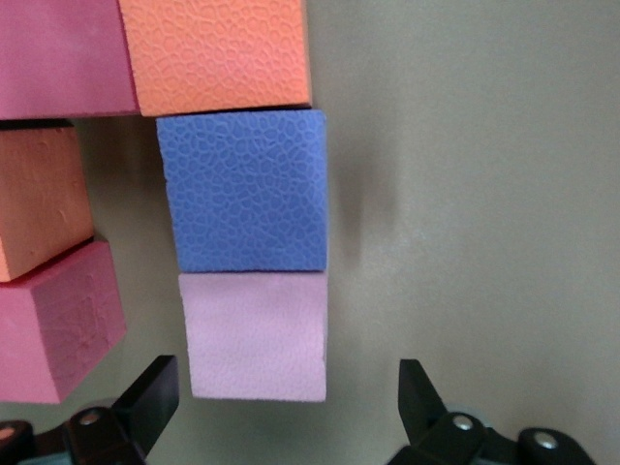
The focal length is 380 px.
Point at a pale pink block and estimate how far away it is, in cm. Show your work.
Position in the image: (255, 335)
Opposite edges: (187, 337), (325, 337)
Size in pixels = 325 − 187 = 138 px
Physical size ≈ 5.7 cm
Distance from the camera = focal length × physical size ÷ size in pixels = 380 × 5.7 ÷ 138 = 15.7 cm
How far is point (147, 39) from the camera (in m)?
0.122
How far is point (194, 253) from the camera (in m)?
0.145
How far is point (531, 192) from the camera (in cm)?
19.3
